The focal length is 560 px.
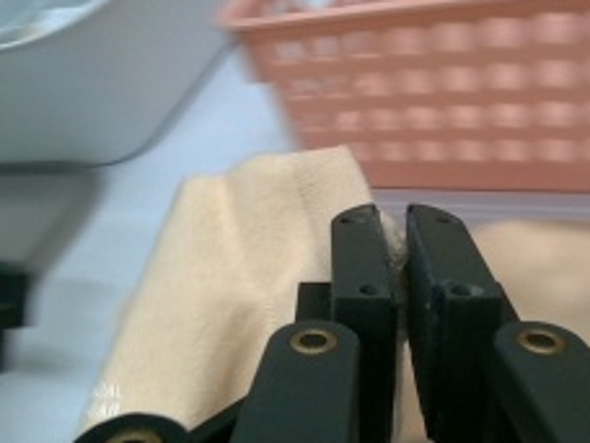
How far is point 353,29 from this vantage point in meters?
0.185

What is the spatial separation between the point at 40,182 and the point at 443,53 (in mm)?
237

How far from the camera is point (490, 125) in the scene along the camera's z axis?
19.2 cm

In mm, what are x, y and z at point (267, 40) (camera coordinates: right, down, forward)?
(-9, -65, 202)

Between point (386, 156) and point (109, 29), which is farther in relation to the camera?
point (109, 29)

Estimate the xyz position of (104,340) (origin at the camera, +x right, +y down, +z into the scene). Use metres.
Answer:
(-0.073, 0.046, 0.225)

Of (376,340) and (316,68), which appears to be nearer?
(376,340)

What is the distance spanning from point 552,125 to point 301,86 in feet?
0.300

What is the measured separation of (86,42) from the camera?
0.276 meters

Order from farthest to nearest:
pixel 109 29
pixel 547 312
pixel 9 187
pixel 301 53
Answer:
1. pixel 9 187
2. pixel 109 29
3. pixel 301 53
4. pixel 547 312

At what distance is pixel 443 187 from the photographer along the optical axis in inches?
8.82

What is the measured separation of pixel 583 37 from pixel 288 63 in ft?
0.329

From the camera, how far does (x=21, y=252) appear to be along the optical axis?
279 millimetres

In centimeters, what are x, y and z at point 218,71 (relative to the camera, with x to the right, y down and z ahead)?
(-4.8, -9.6, 36.8)

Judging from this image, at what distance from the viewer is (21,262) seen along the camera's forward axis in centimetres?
27.3

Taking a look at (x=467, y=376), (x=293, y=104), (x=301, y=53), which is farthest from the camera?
(x=293, y=104)

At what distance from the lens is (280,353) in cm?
6.7

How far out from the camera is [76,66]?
0.278m

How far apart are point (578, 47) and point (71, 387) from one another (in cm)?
20.6

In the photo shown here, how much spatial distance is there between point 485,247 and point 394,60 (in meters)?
0.069

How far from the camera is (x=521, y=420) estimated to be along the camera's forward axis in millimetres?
62

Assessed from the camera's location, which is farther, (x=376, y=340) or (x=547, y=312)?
(x=547, y=312)

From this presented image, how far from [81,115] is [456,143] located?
0.625 feet
